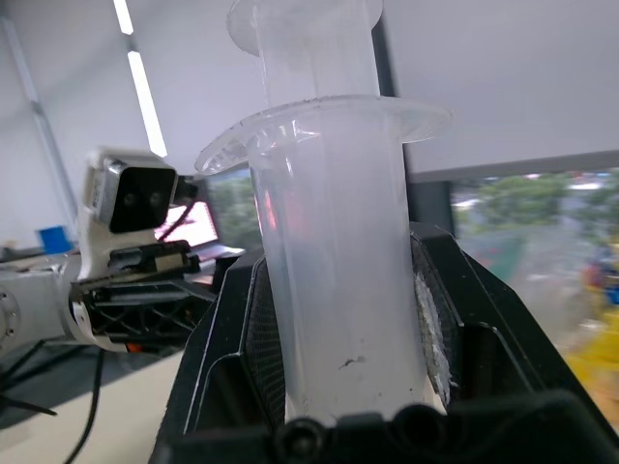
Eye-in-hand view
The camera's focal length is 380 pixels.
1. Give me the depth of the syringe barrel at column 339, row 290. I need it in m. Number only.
0.077
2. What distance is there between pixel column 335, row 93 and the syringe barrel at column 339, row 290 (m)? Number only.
0.042
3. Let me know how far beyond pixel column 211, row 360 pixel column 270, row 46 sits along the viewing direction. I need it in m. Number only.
0.023
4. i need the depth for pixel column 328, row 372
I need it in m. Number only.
0.081
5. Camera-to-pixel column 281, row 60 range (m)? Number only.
0.083
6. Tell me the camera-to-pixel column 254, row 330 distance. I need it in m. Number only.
0.068
